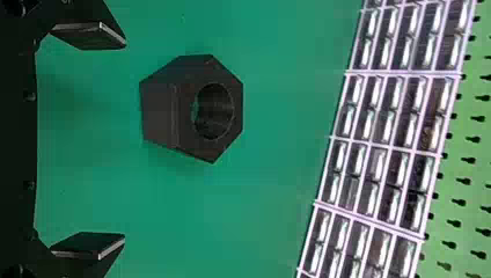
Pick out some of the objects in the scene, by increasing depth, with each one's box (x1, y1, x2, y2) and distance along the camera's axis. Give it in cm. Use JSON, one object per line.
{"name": "black hexagonal nut", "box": [140, 54, 243, 163], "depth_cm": 27.1}
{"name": "white grid tray", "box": [296, 0, 476, 278], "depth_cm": 54.5}
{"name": "green perforated board", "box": [418, 0, 491, 278], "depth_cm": 56.2}

